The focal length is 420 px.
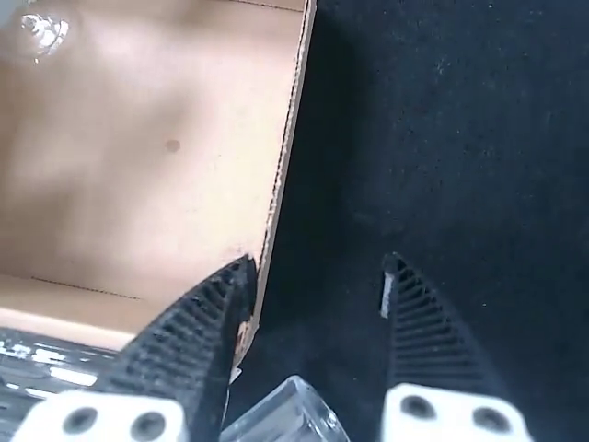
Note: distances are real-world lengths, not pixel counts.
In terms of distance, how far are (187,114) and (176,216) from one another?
0.157ft

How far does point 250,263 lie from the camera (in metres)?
0.129

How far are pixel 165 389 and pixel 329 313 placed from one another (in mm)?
103

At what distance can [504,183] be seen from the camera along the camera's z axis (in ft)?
0.584

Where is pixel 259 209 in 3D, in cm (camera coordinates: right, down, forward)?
(-1.3, -0.3, 18.2)

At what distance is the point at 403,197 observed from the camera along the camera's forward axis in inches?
7.09

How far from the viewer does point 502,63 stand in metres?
0.184

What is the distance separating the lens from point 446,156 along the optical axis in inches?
7.12

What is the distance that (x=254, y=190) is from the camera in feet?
0.601

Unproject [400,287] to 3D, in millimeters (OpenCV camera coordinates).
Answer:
(30, 19, 113)

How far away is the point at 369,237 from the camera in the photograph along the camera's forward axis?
0.588 feet

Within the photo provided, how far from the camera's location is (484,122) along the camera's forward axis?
182 millimetres

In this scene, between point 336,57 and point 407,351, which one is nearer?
point 407,351

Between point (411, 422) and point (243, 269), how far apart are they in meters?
0.064

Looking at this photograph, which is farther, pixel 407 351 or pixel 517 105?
pixel 517 105

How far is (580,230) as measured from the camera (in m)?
0.174

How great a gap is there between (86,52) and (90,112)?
2.9 cm

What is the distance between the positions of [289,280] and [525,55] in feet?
0.467

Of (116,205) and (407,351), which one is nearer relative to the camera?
(407,351)

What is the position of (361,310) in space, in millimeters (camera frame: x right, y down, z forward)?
(30, 40, 176)

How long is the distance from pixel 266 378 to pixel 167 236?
2.84 inches
